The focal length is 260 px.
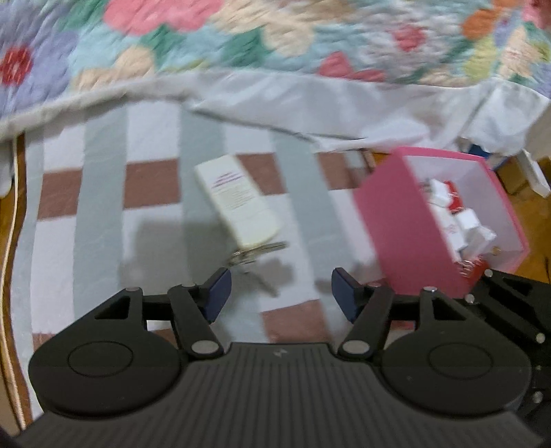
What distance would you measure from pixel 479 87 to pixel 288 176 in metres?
0.45

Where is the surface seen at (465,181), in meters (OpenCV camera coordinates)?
(0.378, -0.065, 0.418)

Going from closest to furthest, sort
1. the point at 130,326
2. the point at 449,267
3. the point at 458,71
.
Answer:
the point at 130,326 < the point at 449,267 < the point at 458,71

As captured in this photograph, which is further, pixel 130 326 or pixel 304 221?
pixel 304 221

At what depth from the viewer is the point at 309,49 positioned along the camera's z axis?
0.28 m

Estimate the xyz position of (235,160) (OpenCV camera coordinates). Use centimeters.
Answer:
(-5.4, -6.6, 31.6)

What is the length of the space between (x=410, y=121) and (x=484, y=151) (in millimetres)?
259

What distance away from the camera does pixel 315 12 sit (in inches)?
9.18

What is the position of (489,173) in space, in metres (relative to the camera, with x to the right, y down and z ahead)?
(0.403, -0.075, 0.362)

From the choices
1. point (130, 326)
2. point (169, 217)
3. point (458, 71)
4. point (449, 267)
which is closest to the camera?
point (130, 326)

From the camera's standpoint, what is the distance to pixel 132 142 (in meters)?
0.29

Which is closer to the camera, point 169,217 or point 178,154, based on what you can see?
point 169,217

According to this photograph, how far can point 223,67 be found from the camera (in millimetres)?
276

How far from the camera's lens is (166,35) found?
0.728 ft

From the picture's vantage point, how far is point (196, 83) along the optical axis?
281 millimetres

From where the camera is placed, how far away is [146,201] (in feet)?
0.89

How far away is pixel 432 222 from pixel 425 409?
23.7cm

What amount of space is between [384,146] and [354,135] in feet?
0.23

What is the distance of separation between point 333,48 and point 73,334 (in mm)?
354

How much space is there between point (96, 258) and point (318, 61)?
0.35 metres

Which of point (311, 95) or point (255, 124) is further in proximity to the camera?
point (255, 124)

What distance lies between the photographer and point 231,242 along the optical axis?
0.911ft

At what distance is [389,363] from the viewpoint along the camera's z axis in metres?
0.05
